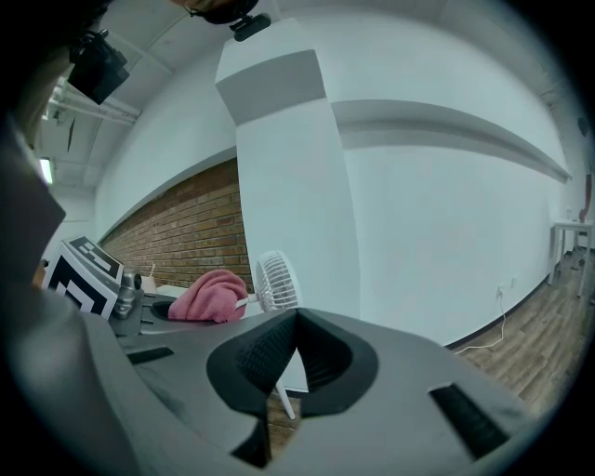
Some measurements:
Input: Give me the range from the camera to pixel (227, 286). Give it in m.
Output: 0.166 m.
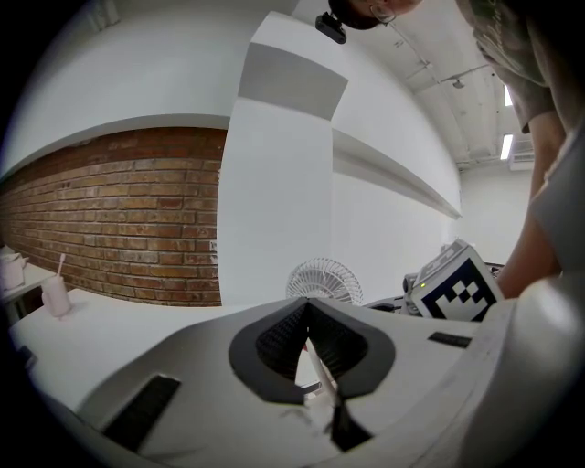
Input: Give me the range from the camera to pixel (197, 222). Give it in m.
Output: 0.497 m.
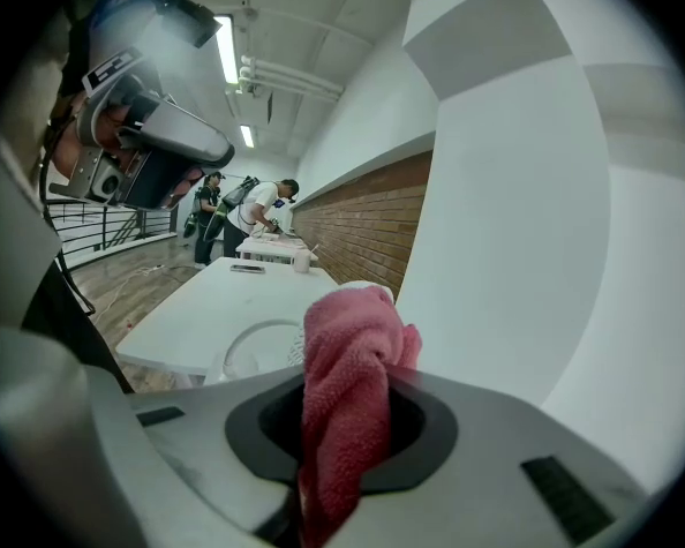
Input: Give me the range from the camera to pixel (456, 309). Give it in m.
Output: 0.311 m.
